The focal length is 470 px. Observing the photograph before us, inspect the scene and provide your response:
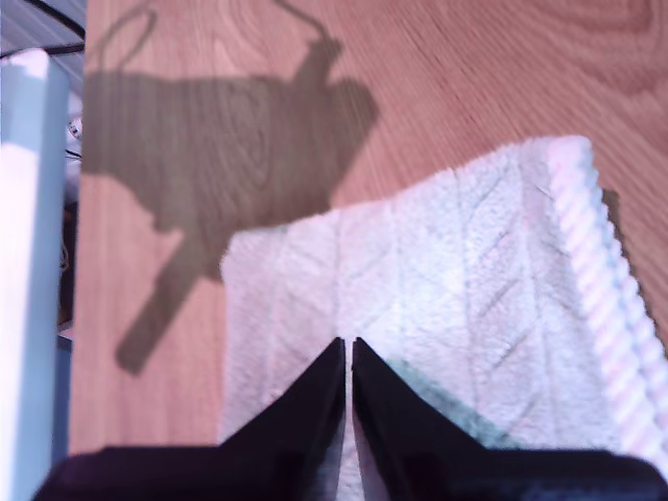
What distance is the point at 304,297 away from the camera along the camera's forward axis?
0.171m

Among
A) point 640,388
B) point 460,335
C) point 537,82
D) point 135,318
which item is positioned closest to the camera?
point 640,388

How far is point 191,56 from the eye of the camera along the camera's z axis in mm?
290

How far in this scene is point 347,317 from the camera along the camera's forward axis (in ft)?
0.528

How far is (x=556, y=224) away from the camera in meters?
0.141

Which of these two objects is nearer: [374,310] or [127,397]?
[374,310]

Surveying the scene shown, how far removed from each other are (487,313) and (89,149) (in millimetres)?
261

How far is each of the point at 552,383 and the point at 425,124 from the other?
122mm

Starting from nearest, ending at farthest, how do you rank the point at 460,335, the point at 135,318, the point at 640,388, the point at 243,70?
the point at 640,388
the point at 460,335
the point at 135,318
the point at 243,70

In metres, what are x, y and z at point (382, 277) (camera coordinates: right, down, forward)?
(0.014, 0.008, 0.162)

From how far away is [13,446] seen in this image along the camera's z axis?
0.735ft

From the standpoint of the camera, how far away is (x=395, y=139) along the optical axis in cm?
21.2

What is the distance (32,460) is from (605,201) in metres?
0.277

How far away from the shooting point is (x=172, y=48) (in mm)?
300

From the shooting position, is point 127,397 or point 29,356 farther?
point 29,356

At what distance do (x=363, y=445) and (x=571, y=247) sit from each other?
0.273 feet

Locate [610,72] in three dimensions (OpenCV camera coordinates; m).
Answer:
(0.106, -0.071, 0.186)

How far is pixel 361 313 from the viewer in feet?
0.525

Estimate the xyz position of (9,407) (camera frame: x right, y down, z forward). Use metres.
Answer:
(-0.163, 0.076, 0.233)

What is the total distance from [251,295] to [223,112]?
0.120 meters

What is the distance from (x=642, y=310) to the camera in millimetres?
133

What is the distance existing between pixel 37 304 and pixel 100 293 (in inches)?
2.10
